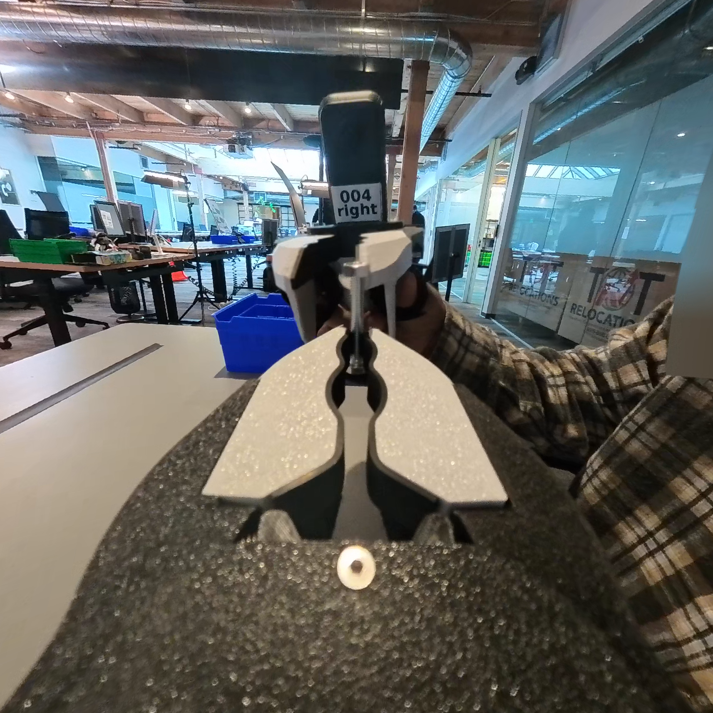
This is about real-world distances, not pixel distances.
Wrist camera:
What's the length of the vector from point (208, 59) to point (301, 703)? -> ~5.06 meters
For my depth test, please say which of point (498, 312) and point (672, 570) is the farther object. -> Point (498, 312)
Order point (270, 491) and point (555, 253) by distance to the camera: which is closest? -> Point (270, 491)
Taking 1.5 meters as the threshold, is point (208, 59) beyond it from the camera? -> Yes
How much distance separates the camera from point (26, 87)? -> ~3.90 meters
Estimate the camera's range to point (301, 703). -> ~0.04 meters
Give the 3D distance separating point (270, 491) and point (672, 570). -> ~0.35 meters
